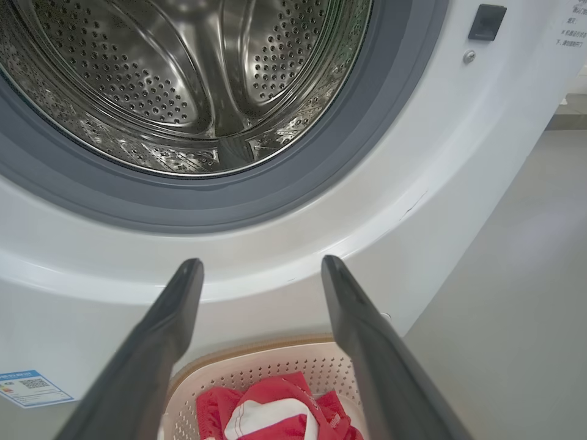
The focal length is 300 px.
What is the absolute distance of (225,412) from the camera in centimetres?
31.1

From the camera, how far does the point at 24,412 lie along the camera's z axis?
36.5 centimetres

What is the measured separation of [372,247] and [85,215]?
0.918 ft

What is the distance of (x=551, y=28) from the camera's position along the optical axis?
0.653 feet

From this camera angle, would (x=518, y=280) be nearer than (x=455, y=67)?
No

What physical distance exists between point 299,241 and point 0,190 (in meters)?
0.27

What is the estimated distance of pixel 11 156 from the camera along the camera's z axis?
0.672ft

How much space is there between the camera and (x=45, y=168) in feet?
0.72

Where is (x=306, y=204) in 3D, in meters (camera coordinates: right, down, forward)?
(0.012, -0.015, 0.284)

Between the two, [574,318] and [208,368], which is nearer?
[208,368]

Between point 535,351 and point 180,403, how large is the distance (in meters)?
0.67

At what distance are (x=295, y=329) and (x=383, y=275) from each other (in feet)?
0.43

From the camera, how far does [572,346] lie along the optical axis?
2.026 feet

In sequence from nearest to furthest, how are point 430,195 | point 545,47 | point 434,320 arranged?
point 545,47, point 430,195, point 434,320

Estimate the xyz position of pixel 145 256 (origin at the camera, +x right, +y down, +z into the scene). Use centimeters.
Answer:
(-14.8, 3.6, 28.4)

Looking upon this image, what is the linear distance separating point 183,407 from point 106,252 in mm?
200

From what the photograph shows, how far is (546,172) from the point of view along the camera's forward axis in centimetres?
117.4

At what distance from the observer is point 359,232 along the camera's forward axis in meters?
0.32

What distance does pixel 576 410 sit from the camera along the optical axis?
515mm

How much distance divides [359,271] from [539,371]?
1.691ft

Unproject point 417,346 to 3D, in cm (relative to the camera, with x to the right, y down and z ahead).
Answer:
(23.2, 23.6, 55.4)

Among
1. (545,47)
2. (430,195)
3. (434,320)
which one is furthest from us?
(434,320)
